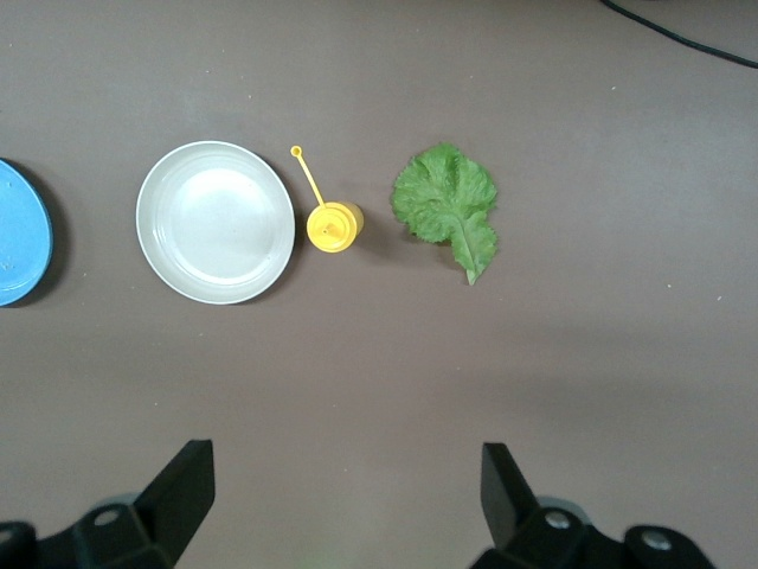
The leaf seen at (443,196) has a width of 143 millimetres.
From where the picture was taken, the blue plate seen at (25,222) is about 577 millimetres away.
